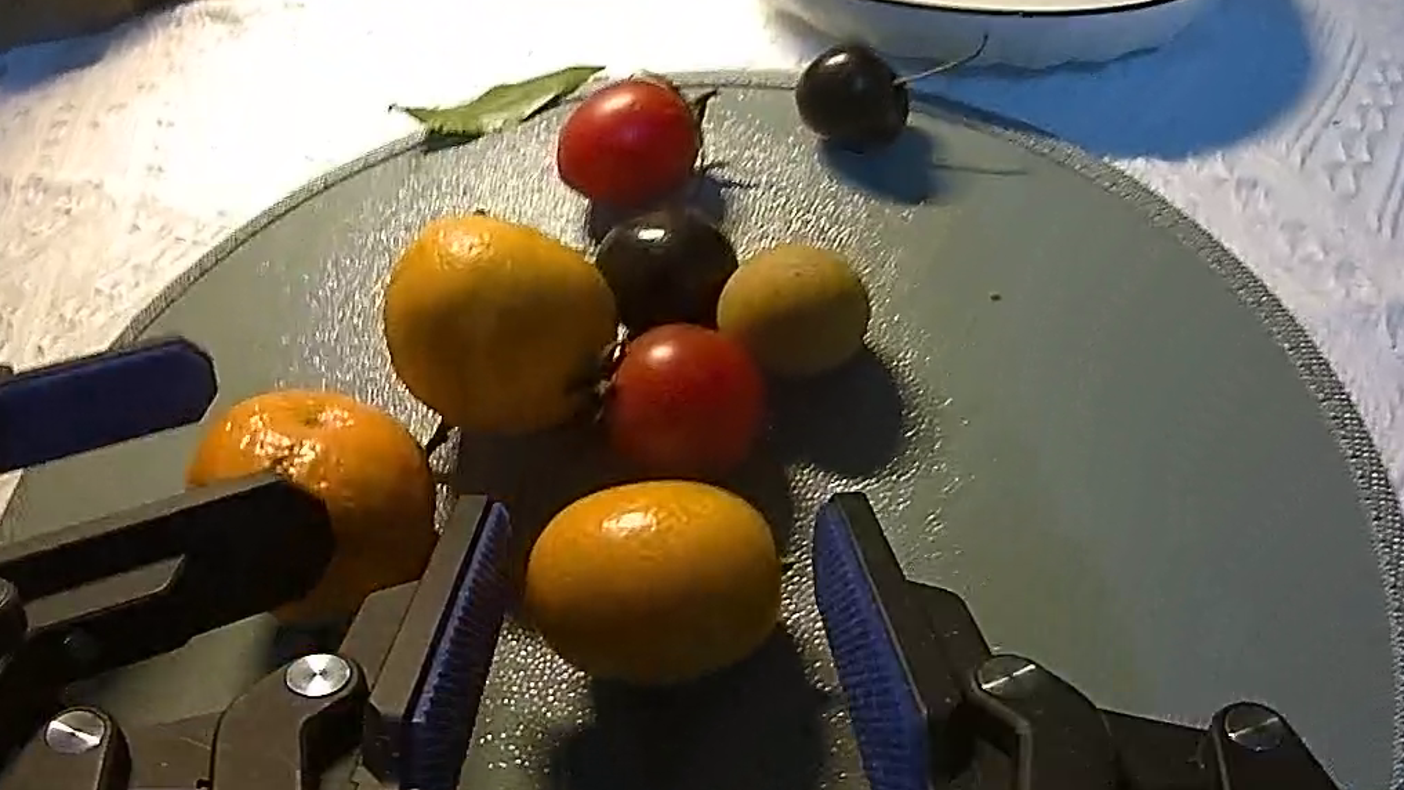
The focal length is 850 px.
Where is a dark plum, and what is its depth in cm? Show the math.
Position in the image: (852, 97)
Edges: (811, 61), (894, 140)
Size in pixels = sqrt((894 - 811)^2 + (140 - 61)^2) = 115 px
True size: about 2.7 cm
Distance = focal length * true size / size in pixels = 850 * 2.7 / 115 = 20.0 cm
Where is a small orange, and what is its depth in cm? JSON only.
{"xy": [655, 580], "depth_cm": 10.8}
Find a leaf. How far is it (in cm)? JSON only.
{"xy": [493, 108], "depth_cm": 25.2}
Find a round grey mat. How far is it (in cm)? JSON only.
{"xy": [1156, 426], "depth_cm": 13.8}
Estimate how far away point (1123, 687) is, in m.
0.109
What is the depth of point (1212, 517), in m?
0.123
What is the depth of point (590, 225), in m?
0.207
